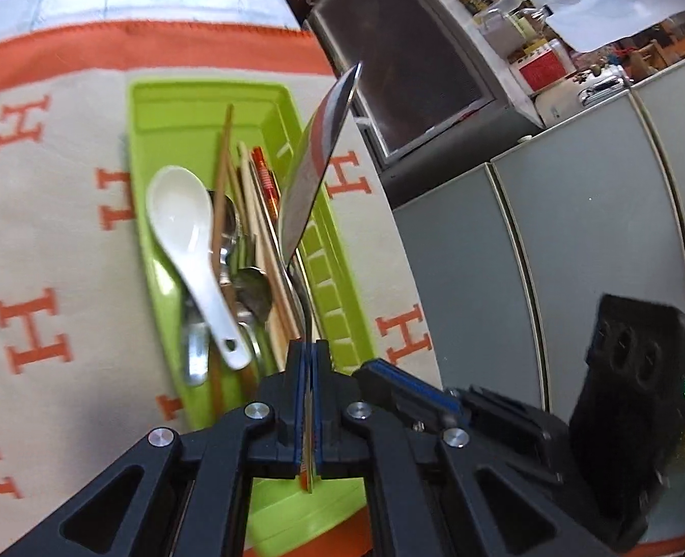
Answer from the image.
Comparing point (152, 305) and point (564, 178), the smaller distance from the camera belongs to point (152, 305).
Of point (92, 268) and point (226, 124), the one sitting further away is point (226, 124).
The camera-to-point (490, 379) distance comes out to 57.6 cm.
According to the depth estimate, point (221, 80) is 16.0 cm from the camera.
